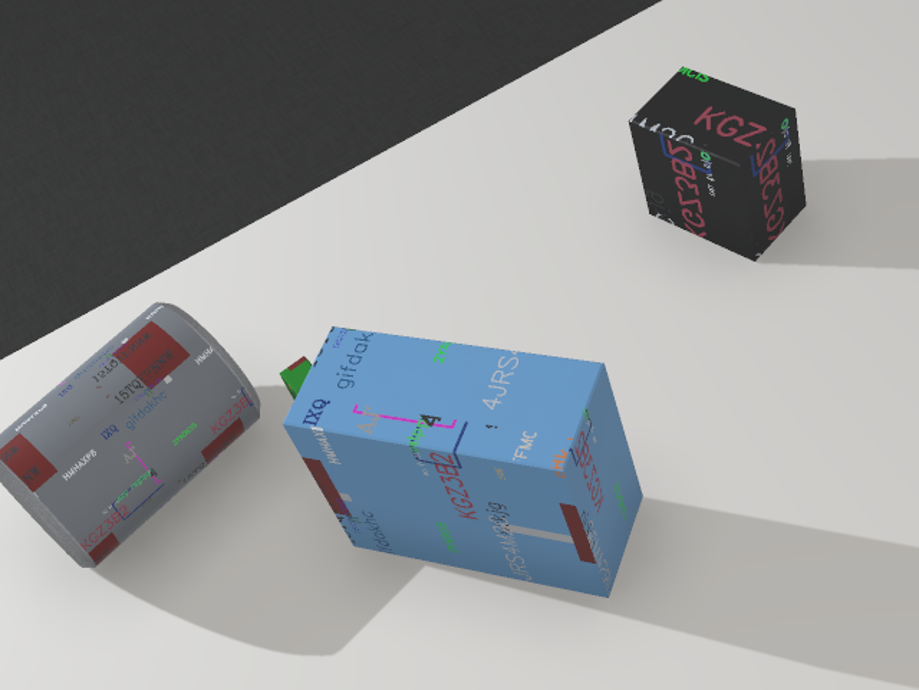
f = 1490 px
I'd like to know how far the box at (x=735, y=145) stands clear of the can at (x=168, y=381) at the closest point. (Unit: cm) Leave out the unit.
21.3
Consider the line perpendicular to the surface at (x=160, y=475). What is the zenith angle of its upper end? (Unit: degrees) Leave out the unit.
87
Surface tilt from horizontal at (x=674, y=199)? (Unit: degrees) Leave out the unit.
90
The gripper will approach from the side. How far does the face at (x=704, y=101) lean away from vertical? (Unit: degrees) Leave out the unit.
90
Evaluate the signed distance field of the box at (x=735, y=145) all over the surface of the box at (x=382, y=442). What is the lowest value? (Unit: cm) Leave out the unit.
13.9
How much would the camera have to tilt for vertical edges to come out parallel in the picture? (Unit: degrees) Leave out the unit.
48
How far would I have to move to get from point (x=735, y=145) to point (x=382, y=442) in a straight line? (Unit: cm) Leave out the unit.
22.0
